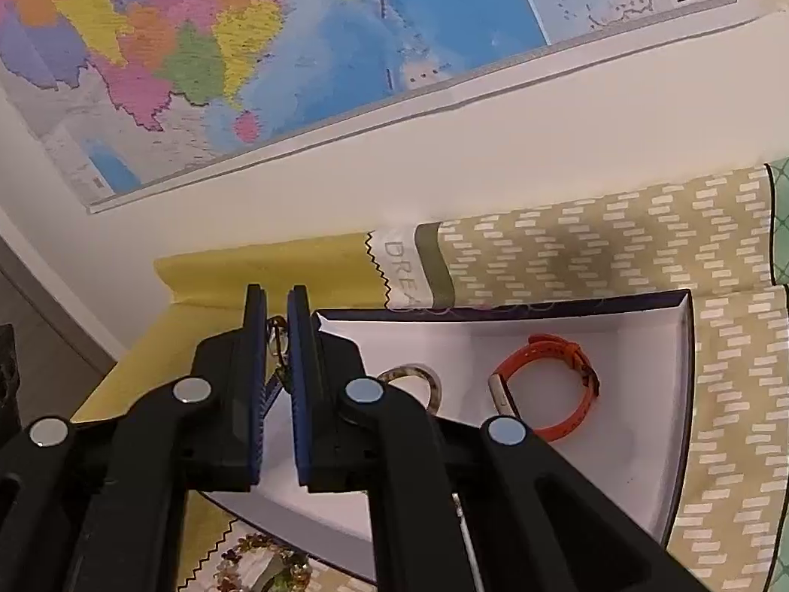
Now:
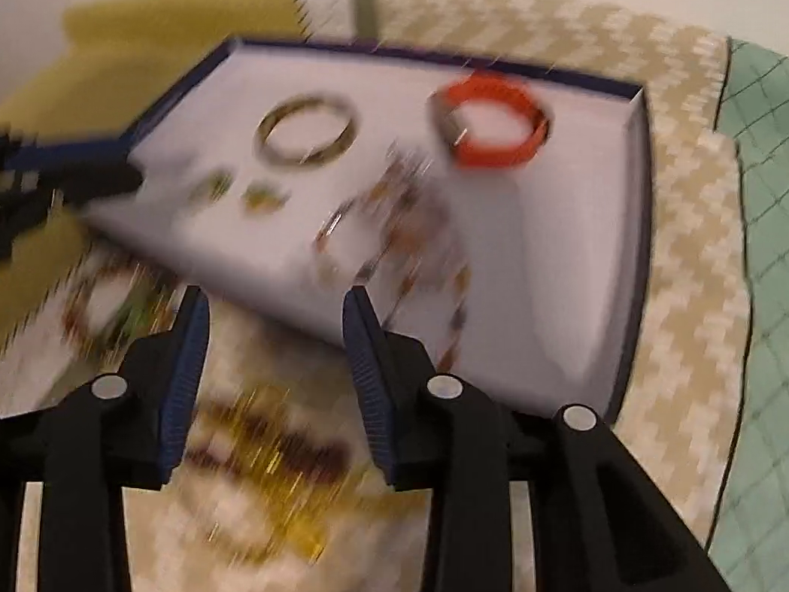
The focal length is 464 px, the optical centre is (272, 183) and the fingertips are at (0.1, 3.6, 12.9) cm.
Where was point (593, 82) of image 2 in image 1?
[641, 301]
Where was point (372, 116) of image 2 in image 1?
[452, 381]
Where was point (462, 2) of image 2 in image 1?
[517, 229]
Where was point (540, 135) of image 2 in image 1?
[591, 392]
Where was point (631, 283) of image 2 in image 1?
[673, 493]
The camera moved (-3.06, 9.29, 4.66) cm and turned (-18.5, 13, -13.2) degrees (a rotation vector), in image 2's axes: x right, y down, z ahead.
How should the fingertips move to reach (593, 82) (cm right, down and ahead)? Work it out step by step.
Match in image 1: (641, 301)
Lens distortion: too large to triangulate
Depth by eye ~ 20.9 cm
Right of the camera ~ 17.9 cm
Down from the camera ~ -5.6 cm
From the fingertips = (right, down, depth) - fingertips = (17.9, -5.6, 20.9) - (0.1, 3.6, 12.9) = (17.8, -9.2, 8.0) cm
Would the fingertips close on that exact spot? no
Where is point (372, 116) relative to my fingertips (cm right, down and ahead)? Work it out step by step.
Match in image 1: (452, 381)
Lens distortion: too large to triangulate
Depth by eye ~ 27.5 cm
Right of the camera = (x - centre x) * depth / focal length = (372 - 272) * 27.5 / 464 = 5.9 cm
Down from the camera = (y - centre y) * depth / focal length = (116 - 183) * 27.5 / 464 = -4.0 cm
From the fingertips = (right, down, depth) - fingertips = (5.9, -4.0, 27.5) - (0.1, 3.6, 12.9) = (5.8, -7.6, 14.6) cm
Would the fingertips close on that exact spot? no
